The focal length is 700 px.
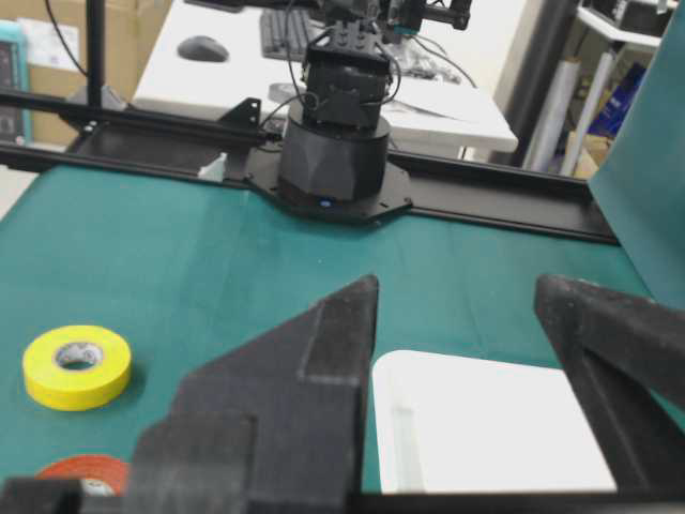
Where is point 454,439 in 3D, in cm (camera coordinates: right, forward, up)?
(8.9, 53.3, -13.2)

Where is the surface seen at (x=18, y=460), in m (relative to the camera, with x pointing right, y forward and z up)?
(-0.207, 0.451, -0.126)

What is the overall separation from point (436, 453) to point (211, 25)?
4.814ft

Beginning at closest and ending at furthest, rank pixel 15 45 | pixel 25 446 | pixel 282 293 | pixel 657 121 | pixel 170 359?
pixel 25 446
pixel 170 359
pixel 282 293
pixel 657 121
pixel 15 45

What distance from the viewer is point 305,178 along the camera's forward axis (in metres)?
0.825

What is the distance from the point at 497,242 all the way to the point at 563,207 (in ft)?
0.625

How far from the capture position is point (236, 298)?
649mm

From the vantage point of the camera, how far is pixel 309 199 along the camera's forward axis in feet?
2.695

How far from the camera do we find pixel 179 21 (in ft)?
5.553

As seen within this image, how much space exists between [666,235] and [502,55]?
2.256 metres

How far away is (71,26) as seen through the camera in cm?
211.6

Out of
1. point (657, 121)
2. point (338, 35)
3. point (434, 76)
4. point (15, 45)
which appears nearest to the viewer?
point (338, 35)

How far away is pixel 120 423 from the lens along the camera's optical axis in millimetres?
493

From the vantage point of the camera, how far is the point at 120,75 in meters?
2.165

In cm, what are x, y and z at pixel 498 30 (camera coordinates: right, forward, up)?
(64.9, 281.0, 95.5)

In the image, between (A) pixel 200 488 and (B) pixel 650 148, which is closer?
(A) pixel 200 488

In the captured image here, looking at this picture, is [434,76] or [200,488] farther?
[434,76]

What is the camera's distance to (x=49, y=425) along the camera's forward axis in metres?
0.481

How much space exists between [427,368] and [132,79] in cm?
189.1

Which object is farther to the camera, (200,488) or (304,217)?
(304,217)

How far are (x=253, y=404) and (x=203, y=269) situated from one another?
2.004 feet

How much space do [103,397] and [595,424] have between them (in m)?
0.427

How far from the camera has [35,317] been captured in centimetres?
57.8
